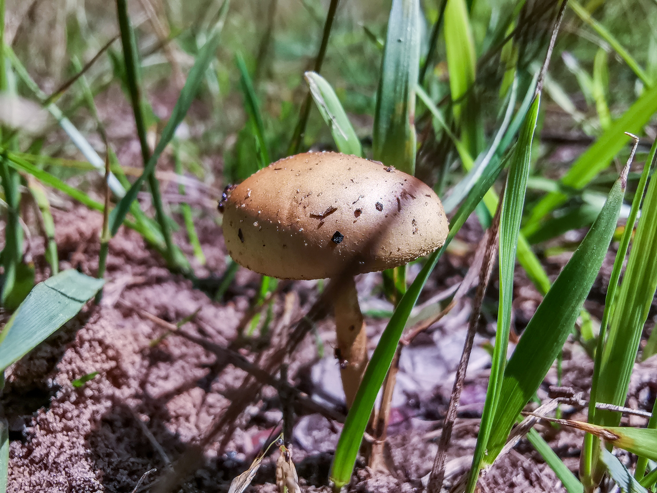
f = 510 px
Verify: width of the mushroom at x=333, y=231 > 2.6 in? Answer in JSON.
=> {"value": false}
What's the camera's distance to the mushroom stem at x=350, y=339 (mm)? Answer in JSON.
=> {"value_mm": 106}
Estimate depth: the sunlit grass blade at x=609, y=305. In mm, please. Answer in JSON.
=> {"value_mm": 83}
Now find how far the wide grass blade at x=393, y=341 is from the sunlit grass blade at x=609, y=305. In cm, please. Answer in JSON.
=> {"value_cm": 3.6}
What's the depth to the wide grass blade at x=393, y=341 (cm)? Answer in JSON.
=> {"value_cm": 8.1}
